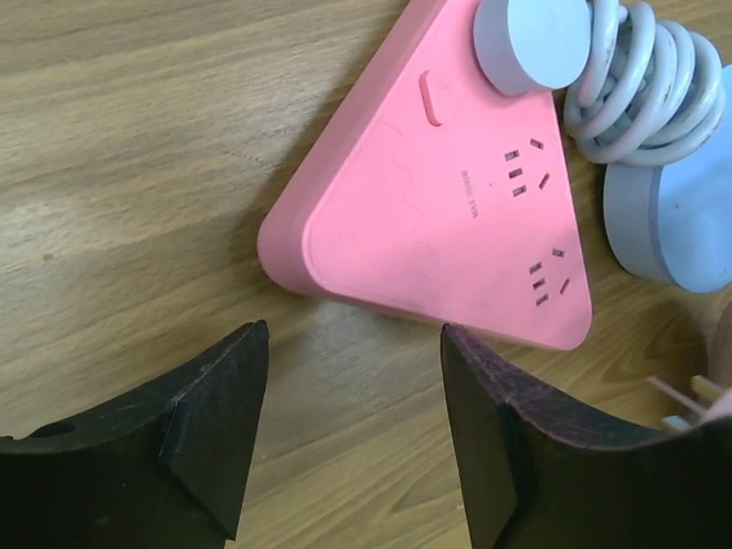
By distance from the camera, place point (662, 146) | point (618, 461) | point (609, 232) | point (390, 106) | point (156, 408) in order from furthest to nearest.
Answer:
1. point (609, 232)
2. point (662, 146)
3. point (390, 106)
4. point (156, 408)
5. point (618, 461)

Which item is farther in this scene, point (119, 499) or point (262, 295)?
point (262, 295)

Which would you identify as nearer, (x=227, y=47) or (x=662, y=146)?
(x=227, y=47)

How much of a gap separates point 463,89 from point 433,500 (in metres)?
0.170

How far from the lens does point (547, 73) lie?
5.99 inches

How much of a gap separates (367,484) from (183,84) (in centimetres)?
16.5

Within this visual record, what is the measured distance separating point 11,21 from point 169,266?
0.081 m

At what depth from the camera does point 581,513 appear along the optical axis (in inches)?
2.19

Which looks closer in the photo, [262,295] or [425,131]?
[425,131]

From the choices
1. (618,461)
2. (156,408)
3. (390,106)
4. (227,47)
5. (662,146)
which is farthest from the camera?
(662,146)

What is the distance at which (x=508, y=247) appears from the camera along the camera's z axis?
0.567ft

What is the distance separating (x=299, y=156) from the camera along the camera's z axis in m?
0.179

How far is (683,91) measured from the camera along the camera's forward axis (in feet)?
0.566

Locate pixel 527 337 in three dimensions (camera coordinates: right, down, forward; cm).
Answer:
(5.9, 2.3, 18.5)

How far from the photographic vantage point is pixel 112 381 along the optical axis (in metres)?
0.165

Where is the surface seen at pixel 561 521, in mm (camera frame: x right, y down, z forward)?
(24, 30, 60)

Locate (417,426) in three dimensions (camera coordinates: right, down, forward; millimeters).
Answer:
(22, 64, 213)

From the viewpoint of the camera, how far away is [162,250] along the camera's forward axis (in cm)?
16.6

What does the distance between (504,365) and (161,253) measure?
0.116 meters

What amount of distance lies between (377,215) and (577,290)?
0.320 feet

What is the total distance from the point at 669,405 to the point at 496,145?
0.203 meters

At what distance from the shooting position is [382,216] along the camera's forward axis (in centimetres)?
14.6

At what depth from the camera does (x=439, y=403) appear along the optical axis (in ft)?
0.708
